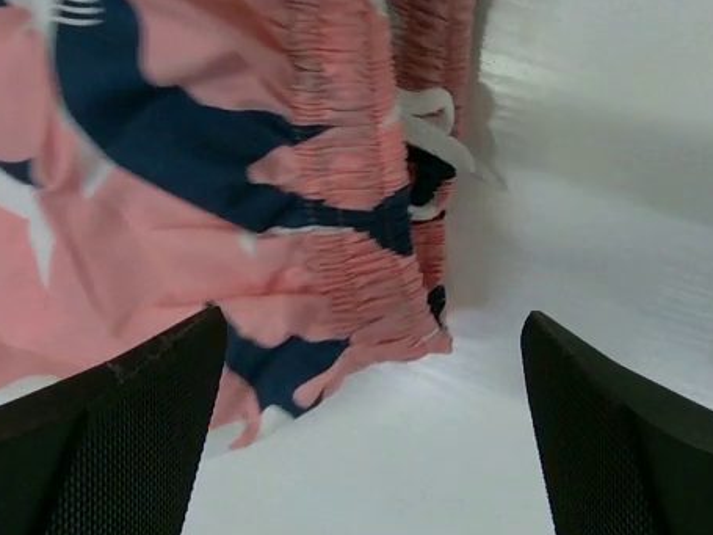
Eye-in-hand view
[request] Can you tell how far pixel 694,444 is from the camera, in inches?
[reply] 2.8 inches
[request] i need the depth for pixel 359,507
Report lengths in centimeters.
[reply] 25.5 centimeters
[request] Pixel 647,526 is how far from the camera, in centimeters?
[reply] 7.4 centimeters
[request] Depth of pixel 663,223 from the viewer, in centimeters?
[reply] 17.7 centimeters
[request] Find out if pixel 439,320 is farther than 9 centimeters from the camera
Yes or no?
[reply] yes
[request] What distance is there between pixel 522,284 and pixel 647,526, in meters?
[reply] 0.129 meters
